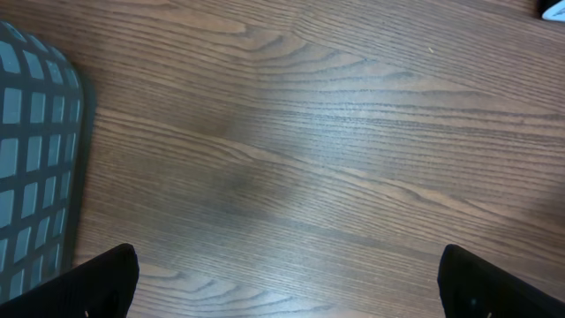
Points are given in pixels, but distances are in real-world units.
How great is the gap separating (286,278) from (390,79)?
0.255 m

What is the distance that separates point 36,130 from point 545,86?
1.611ft

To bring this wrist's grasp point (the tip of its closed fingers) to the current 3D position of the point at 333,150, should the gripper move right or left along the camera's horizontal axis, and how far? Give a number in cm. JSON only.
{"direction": "right", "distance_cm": 5.6}

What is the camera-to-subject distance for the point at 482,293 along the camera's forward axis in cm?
7.2

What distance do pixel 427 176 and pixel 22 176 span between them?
374 mm

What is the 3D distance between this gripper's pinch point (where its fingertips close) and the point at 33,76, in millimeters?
226

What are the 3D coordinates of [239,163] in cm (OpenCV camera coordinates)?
(-4.9, 0.4, 32.0)

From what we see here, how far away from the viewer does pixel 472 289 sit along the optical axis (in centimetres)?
7.5

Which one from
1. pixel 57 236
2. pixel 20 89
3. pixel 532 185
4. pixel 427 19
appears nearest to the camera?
pixel 20 89

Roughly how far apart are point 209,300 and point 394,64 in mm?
342

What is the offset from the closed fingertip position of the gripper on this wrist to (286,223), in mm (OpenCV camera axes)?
(4, 39, 234)

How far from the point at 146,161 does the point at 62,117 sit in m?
0.093

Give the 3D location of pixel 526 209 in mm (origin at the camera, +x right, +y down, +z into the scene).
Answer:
(285, 58, 334)

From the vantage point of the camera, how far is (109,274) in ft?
0.266

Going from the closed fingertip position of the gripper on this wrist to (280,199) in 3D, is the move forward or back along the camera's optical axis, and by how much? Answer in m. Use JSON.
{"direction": "forward", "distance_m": 0.230}

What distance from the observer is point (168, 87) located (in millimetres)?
308

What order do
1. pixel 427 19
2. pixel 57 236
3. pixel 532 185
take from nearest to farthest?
pixel 57 236 < pixel 427 19 < pixel 532 185

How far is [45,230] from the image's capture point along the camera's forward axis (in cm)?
25.2

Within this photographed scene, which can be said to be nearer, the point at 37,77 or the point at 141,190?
the point at 37,77

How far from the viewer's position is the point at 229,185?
0.323 meters

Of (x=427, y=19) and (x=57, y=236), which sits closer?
(x=57, y=236)

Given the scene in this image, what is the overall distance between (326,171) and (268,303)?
6.77 inches

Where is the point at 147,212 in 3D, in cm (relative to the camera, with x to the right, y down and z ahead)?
(-15.5, 5.9, 32.4)

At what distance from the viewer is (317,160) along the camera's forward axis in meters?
0.321

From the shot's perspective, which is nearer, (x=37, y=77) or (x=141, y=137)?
(x=37, y=77)

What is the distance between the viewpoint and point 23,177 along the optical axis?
0.683 ft

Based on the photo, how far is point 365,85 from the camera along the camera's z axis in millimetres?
312
